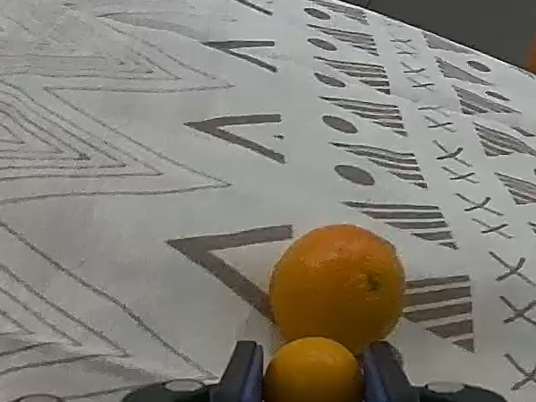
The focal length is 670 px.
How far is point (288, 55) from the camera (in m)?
0.38
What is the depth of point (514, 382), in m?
0.23
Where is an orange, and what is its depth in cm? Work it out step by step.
Location: (335, 282)
Edges: (272, 273), (401, 298)
Size in the image = sqrt((401 - 272)^2 + (298 - 273)^2) = 131 px
True size: about 4.0 cm
Depth = focal length * true size / size in the image = 670 * 4.0 / 131 = 20.5 cm
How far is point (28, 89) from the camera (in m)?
0.26
